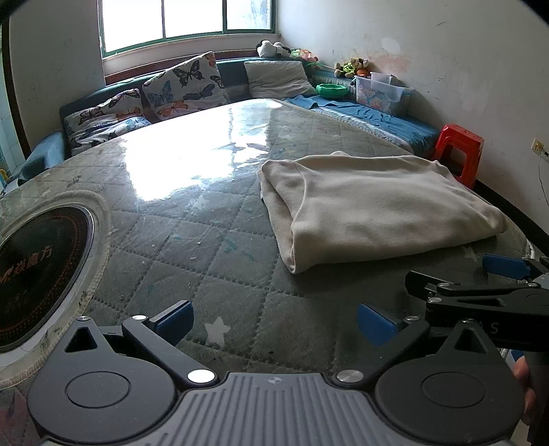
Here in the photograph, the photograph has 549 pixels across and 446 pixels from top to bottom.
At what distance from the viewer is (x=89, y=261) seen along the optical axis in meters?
0.195

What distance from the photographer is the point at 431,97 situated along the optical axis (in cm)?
142.4

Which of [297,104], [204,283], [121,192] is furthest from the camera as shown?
[297,104]

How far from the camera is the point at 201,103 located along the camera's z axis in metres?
1.623

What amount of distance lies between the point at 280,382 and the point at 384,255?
0.152m

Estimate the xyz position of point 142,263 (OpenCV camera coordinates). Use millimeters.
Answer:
(-114, 19, 194)

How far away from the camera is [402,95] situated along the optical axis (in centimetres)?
146.2

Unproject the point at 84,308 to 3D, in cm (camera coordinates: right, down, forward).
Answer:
(-15.5, 5.3, 15.7)

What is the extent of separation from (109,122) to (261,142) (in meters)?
1.533

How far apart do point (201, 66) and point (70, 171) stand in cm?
166.3

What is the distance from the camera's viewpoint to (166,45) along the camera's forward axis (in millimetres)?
1756

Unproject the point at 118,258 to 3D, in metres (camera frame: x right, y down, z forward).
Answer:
(-0.143, 0.015, 0.198)

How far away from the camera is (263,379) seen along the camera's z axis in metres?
0.062

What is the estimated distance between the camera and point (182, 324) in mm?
116

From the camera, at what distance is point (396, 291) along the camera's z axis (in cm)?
17.7

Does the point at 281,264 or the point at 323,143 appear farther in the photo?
the point at 323,143

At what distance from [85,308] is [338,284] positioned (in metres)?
0.203

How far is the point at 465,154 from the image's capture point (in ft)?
4.155

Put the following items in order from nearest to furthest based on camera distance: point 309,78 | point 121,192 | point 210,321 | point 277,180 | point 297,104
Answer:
point 210,321
point 277,180
point 121,192
point 297,104
point 309,78

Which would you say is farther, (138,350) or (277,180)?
(277,180)

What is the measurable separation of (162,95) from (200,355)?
1.900 metres

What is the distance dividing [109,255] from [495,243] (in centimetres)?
41.3

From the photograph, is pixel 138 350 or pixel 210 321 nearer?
pixel 138 350
